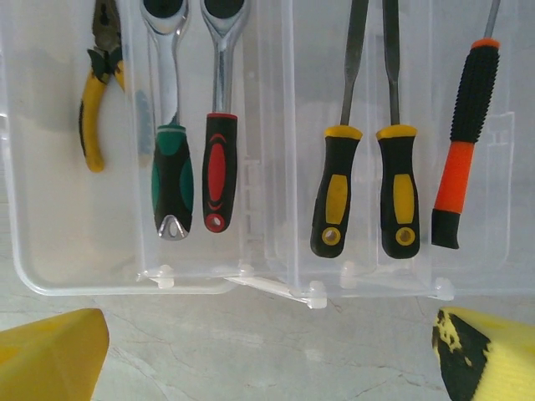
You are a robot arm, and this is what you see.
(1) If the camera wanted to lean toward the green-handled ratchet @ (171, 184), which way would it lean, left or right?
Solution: Left.
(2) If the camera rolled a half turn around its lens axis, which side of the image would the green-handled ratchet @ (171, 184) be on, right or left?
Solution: Right.
